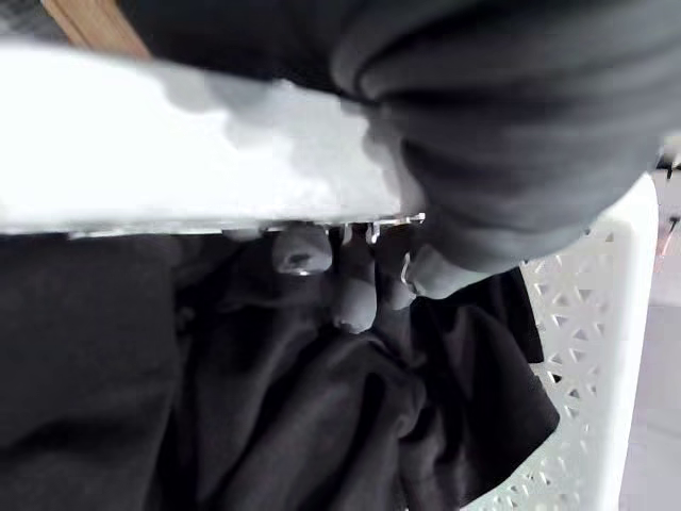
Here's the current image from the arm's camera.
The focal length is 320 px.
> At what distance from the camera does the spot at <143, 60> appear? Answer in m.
Around 0.048 m
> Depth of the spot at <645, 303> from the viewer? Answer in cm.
Around 12.9 cm
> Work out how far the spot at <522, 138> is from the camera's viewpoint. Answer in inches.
Around 1.7 in
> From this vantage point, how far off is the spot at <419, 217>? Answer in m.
Around 0.078 m
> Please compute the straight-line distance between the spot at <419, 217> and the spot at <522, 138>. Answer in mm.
Around 36 mm
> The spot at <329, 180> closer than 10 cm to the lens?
Yes
